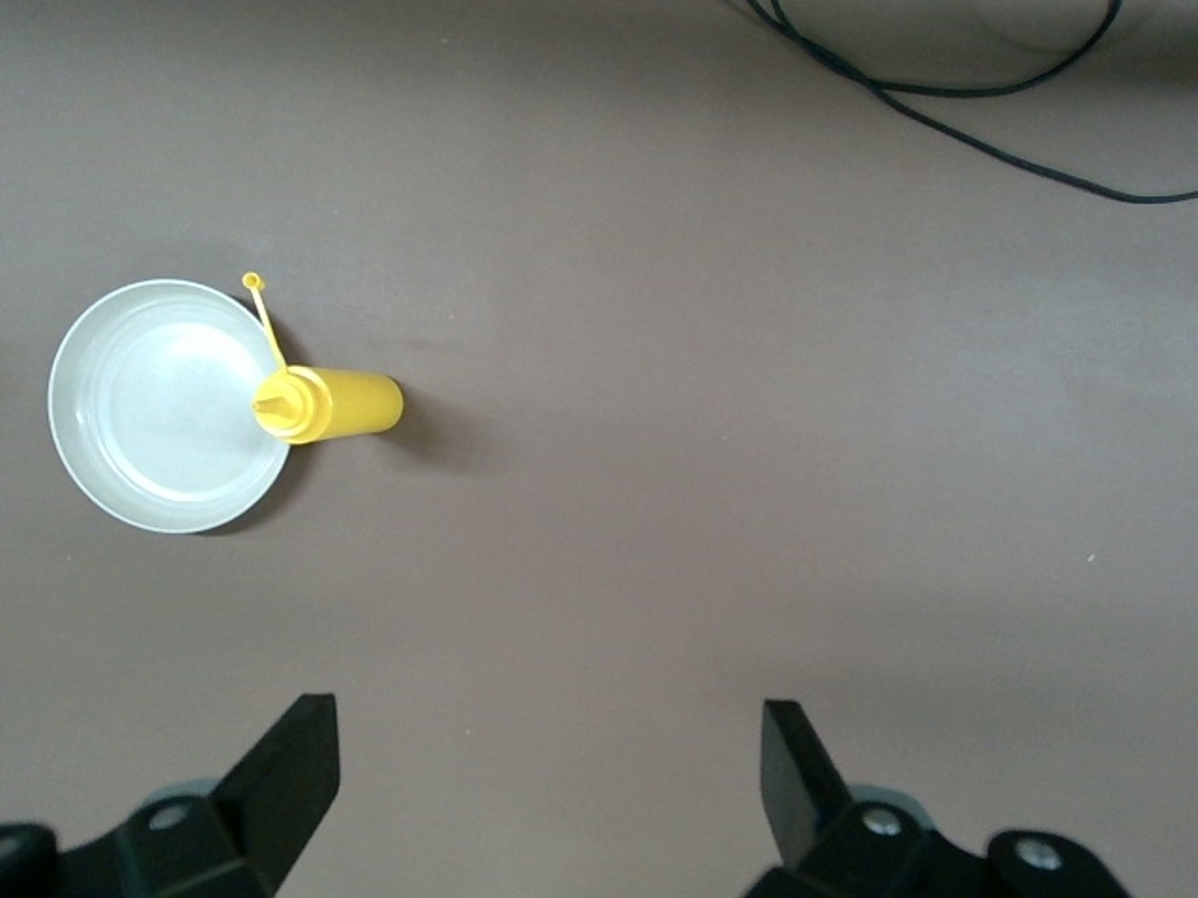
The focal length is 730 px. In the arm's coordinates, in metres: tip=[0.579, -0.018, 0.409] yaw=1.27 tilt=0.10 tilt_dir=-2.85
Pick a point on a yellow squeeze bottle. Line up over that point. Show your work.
Yellow squeeze bottle: at (306, 403)
Going straight down, the gripper lands at: (615, 511)
Error right in the picture ≈ -0.177 m
Error up in the picture ≈ 0.083 m
Picture right, in the arm's axes = (cos(yaw), sin(yaw)) = (cos(1.27), sin(1.27)) = (0.296, 0.955)
Picture up, in the arm's axes = (-sin(yaw), cos(yaw)) = (-0.955, 0.296)
Move = error right · picture right + error up · picture up = -0.177 · (0.296, 0.955) + 0.083 · (-0.955, 0.296) = (-0.132, -0.144) m
Goal = tip + move = (0.579, -0.018) + (-0.132, -0.144) = (0.447, -0.162) m
Length of the move = √((-0.132)² + (-0.144)²) = 0.195 m
Lined up before moving (within 0.02 m)? 0.195 ≥ 0.02, so no
